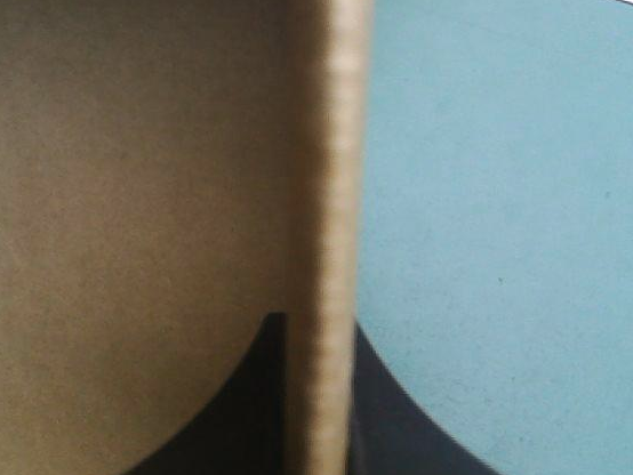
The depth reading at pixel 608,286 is 34.5 centimetres.
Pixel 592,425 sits 32.9 centimetres from the camera.
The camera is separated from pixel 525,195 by 35.7 centimetres.
